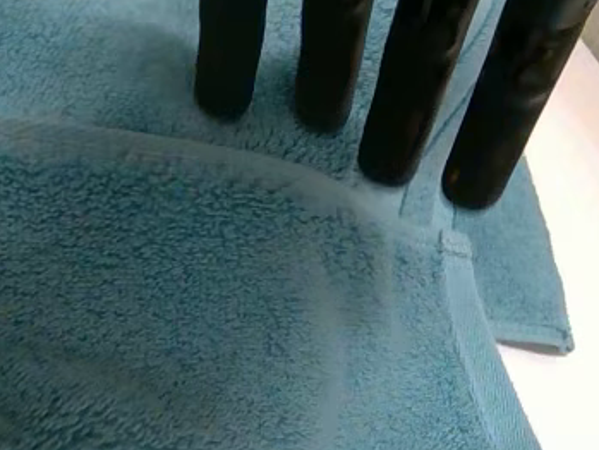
Prompt: Depth check: which is nearer the camera, the point at (591, 215) or the point at (565, 95)?
1. the point at (591, 215)
2. the point at (565, 95)
Response: 1

Prompt: Camera-to-point at (565, 145) range?
1. 21 in
2. 13 in
Response: 1

Prompt: Range to the point at (579, 153)?
1. 21 in
2. 13 in
Response: 1

Prompt: Tell me how far it is between the point at (591, 215) and the point at (565, 95).
1. 7 in
2. 12 in
Response: 1

